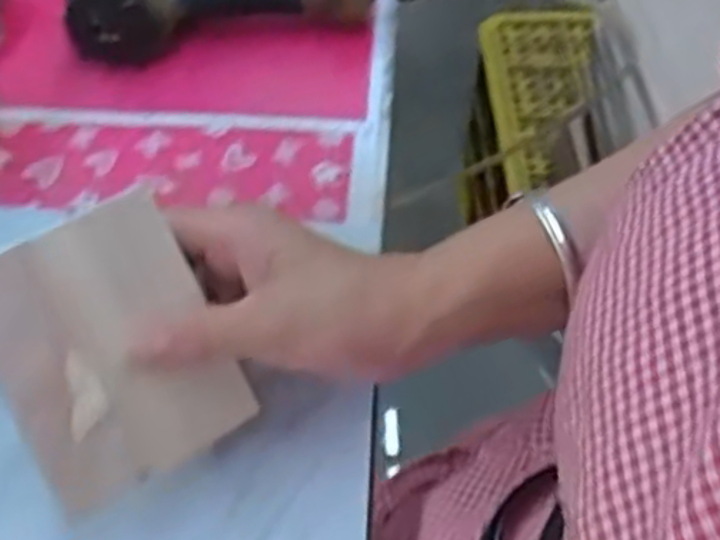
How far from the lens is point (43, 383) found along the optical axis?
355 millimetres

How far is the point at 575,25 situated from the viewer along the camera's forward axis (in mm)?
1156

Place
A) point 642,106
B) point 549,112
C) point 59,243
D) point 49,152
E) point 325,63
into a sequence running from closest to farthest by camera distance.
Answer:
1. point 59,243
2. point 49,152
3. point 325,63
4. point 642,106
5. point 549,112

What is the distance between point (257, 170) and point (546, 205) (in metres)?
0.192

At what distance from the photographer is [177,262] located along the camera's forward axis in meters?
0.371

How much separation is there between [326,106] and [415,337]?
0.273m

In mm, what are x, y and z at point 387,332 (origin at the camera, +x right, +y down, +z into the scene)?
(11, 25, 366)

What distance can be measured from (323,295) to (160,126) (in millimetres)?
234

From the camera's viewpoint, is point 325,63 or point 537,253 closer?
point 537,253

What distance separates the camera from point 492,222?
391 mm

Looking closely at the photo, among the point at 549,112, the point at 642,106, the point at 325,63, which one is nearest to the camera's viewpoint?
the point at 325,63

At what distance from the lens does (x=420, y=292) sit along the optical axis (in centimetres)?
36.6

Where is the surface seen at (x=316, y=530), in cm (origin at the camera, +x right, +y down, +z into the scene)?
(-1.8, 10.8, 38.2)

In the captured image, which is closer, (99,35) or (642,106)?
(99,35)

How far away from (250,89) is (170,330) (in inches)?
10.34

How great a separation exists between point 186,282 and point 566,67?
2.836 feet

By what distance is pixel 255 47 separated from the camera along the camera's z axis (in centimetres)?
57.2

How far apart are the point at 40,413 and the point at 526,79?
873 mm

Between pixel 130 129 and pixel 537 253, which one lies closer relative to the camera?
pixel 537 253

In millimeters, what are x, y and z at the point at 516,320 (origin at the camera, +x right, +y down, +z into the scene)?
(68, 21, 387)

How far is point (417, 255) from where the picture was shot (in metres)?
0.378

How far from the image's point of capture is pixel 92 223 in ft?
1.178

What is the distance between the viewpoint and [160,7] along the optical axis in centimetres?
53.5
